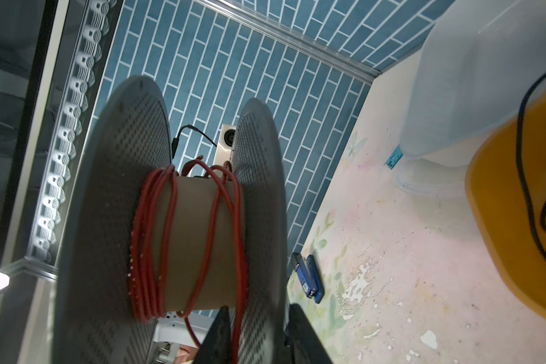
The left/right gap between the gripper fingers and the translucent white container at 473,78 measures 32.6 cm right.
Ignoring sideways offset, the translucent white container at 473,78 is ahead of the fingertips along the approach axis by 29.1 cm.
